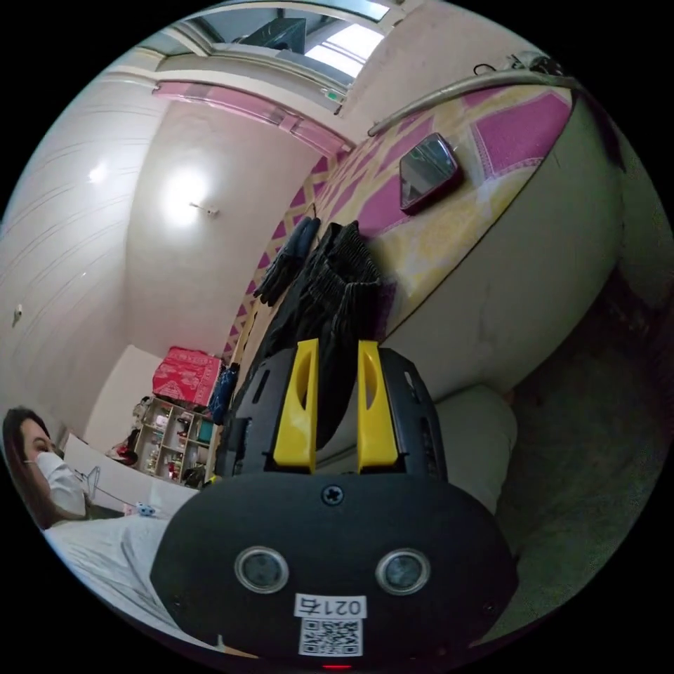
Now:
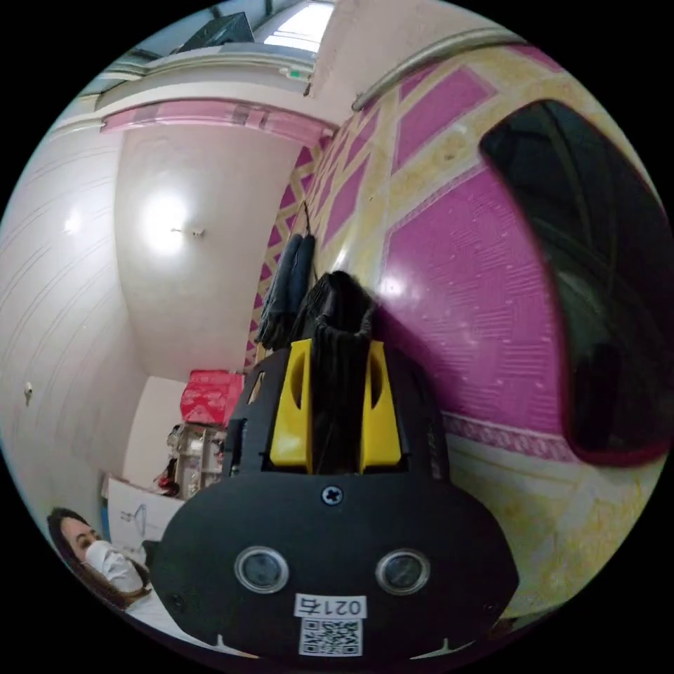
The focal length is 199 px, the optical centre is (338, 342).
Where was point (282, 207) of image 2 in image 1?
[292, 206]
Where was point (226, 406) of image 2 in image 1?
[198, 386]
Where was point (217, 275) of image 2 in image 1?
[219, 255]
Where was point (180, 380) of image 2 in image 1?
[157, 355]
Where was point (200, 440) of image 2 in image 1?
[166, 416]
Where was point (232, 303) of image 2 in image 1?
[226, 285]
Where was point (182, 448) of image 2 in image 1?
[146, 421]
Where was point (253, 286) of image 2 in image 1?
[249, 272]
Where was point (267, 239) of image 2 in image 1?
[272, 232]
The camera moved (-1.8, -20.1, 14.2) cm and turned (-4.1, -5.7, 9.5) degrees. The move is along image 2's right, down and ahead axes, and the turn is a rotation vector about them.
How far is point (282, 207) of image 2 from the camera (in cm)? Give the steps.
Same point in image 1: (292, 206)
Lens distortion: too large to triangulate
Estimated depth ≈ 164.2 cm
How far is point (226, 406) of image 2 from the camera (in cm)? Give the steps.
Same point in image 1: (198, 386)
Lens distortion: too large to triangulate
Estimated depth ≈ 294.9 cm
